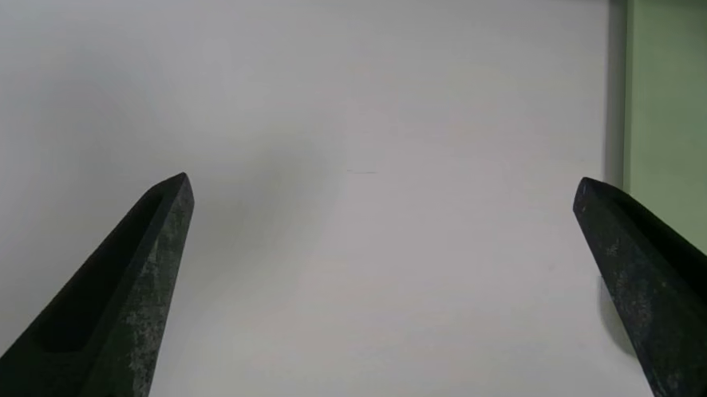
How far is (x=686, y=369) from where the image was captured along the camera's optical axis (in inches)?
3.33

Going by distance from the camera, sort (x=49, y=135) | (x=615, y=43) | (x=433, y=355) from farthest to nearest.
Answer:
(x=615, y=43) → (x=49, y=135) → (x=433, y=355)

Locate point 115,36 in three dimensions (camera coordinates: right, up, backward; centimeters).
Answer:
(-14.7, 10.0, -31.5)

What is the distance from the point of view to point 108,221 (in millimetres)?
289

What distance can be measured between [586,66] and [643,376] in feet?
0.599

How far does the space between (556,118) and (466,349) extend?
146mm

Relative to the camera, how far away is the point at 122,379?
0.079 metres

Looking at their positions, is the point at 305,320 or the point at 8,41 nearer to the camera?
the point at 305,320

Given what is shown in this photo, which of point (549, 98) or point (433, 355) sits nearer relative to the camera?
point (433, 355)

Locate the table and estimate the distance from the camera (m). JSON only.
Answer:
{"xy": [315, 77], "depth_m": 0.312}

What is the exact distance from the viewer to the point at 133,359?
0.278ft

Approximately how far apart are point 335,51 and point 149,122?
119 millimetres

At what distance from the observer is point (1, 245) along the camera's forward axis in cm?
28.4

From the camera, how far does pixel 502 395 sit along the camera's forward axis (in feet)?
0.893

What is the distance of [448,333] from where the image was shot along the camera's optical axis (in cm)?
27.9

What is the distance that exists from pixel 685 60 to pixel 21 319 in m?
0.416

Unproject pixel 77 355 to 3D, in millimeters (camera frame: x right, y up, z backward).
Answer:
(-39, -22, -72)

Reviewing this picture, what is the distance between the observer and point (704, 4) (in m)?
0.327
